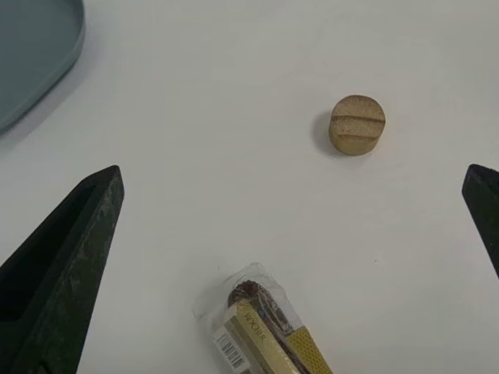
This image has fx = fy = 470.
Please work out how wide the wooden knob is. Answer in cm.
3.2 cm

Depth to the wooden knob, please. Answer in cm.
27.5 cm

